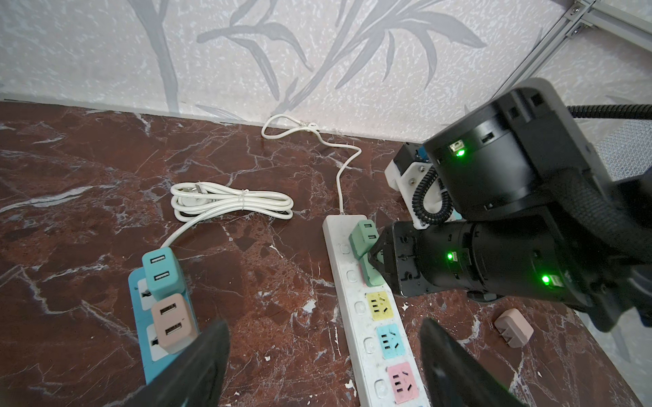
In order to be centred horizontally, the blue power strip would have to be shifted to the right.
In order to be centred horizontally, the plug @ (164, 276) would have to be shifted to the right.
